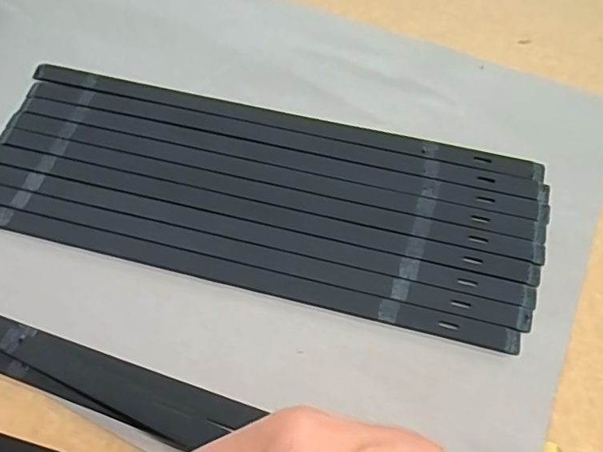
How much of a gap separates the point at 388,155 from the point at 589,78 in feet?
0.600

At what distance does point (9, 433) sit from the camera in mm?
297

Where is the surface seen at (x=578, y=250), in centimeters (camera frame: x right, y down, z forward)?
(18.8, 1.6, 34.2)

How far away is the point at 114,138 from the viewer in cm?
39.8

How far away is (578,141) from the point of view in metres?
0.379

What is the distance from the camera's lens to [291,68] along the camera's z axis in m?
0.419

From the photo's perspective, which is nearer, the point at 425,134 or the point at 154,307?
the point at 154,307

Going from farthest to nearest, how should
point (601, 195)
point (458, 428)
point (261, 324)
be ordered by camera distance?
1. point (601, 195)
2. point (261, 324)
3. point (458, 428)

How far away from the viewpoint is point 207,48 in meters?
0.434

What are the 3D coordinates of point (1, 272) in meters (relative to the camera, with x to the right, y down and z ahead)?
(-0.200, 0.031, 0.336)

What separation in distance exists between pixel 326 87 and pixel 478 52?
0.134m

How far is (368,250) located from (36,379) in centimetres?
22.6

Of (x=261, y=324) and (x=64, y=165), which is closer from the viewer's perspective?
(x=261, y=324)

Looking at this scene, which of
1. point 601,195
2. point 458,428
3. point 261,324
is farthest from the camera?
point 601,195

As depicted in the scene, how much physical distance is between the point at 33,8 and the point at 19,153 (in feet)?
0.528

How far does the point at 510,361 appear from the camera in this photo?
1.013ft

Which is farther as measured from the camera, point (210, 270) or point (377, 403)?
point (210, 270)

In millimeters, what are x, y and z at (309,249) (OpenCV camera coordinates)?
(6, 16, 352)

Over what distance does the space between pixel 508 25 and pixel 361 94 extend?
0.498 ft

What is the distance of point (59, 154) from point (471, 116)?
12.60 inches

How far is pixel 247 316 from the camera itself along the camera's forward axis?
1.066 ft

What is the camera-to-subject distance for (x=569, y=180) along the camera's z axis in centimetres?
36.4

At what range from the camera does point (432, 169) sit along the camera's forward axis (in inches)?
14.50
